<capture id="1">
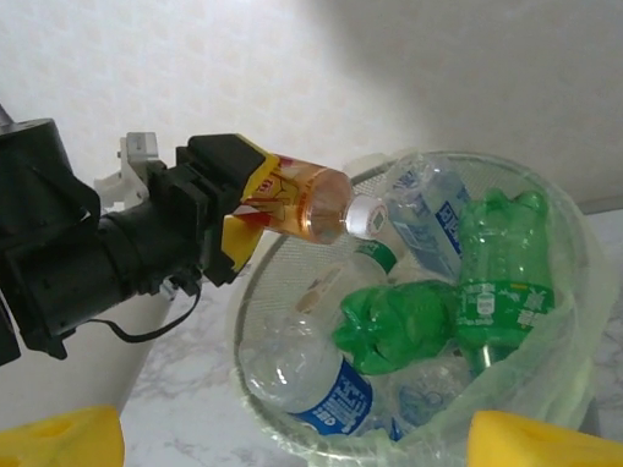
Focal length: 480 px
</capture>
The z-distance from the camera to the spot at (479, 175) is 39.4 cm.
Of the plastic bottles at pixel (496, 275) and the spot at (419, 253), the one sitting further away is the spot at (419, 253).
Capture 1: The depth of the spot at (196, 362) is 82.7 cm.
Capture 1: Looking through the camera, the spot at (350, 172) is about 45.7 cm away.
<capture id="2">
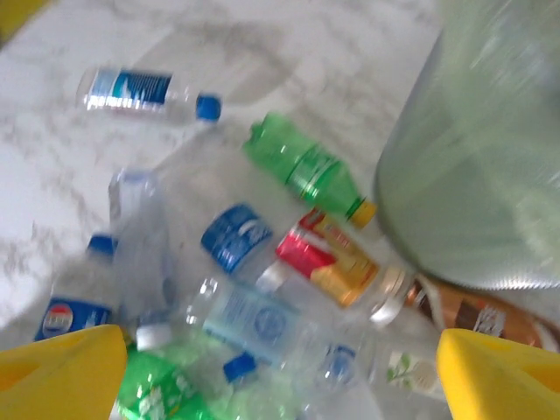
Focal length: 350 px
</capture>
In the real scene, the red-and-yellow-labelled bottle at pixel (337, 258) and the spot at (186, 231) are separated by 17.6 cm, point to point.
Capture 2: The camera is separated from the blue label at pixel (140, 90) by 38.3 cm.
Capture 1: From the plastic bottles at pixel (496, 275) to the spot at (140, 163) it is 27.0 cm.
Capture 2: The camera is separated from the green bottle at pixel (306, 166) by 35.1 cm.
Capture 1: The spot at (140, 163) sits 36.7 cm from the camera.
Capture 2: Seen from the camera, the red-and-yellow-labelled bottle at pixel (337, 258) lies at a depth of 32.2 cm.
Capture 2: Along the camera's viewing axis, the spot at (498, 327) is 30.8 cm out.
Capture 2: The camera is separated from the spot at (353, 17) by 48.6 cm.
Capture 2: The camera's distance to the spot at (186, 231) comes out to 39.2 cm.
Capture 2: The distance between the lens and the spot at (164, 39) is 47.2 cm.
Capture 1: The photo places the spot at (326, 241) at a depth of 36.9 cm.
